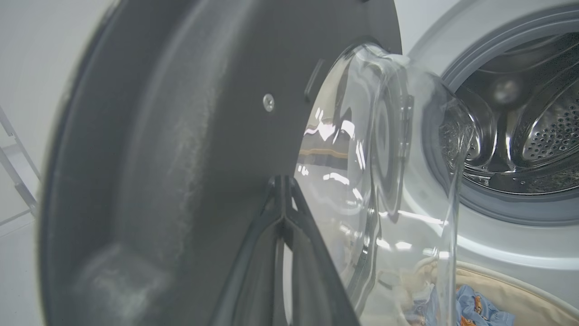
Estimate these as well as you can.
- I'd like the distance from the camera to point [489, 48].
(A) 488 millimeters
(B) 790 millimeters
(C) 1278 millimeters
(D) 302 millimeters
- D
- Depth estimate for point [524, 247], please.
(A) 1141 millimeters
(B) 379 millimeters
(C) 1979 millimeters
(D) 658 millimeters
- B
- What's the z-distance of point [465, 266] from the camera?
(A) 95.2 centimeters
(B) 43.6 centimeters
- B
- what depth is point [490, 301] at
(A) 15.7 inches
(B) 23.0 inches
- A
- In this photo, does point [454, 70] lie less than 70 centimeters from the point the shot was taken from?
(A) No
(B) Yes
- B
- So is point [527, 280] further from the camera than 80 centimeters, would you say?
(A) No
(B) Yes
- A
